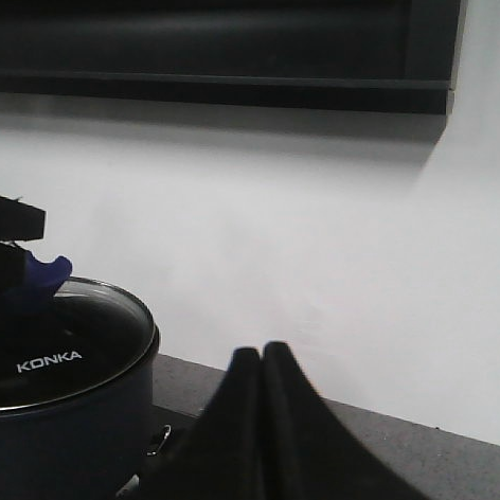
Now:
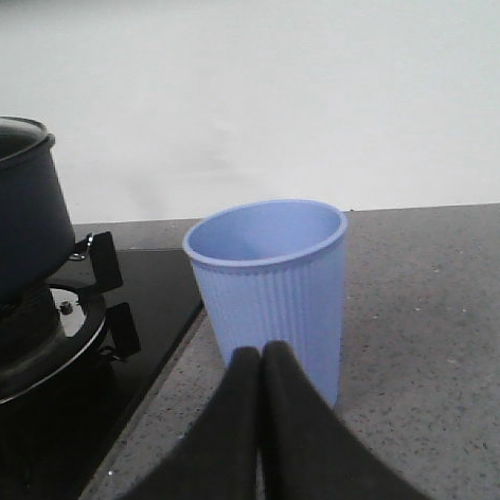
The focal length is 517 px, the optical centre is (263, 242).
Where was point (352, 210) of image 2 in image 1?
[437, 428]
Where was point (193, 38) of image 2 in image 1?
[310, 222]
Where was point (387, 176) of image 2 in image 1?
[484, 406]
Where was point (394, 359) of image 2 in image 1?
out of view
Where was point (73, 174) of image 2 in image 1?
[162, 307]
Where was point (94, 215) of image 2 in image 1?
[171, 349]
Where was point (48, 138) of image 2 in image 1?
[154, 341]
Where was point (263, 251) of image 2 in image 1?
out of view
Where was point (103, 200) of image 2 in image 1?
[183, 338]
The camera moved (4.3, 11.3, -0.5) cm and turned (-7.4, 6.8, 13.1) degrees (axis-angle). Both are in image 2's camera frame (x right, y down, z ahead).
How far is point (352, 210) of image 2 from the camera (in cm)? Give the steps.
Same point in image 1: (437, 428)
Lens distortion: small
With the camera's turn undone = (437, 428) rotated by (7.4, -6.8, -13.1) degrees = (395, 317)
Parallax in y = 317 − 210 = 107 px
Pixels from centre = 317 − 242 = 75 px
Depth = (focal length × move down − pixels from centre × move ahead) / parallax = (517 × 11.3 − 75 × (-0.5)) / 107 = (5842.1 − (-37.5)) / 107 = 5879.6 / 107 = 54.9 cm
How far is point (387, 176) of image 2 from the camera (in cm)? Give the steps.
Same point in image 1: (484, 406)
Lens distortion: small
With the camera's turn undone = (484, 406) rotated by (7.4, -6.8, -13.1) degrees = (432, 287)
Parallax in y = 287 − 176 = 111 px
Pixels from centre = 287 − 242 = 45 px
Depth = (focal length × move down − pixels from centre × move ahead) / parallax = (517 × 11.3 − 45 × (-0.5)) / 111 = (5842.1 − (-22.5)) / 111 = 5864.6 / 111 = 52.8 cm
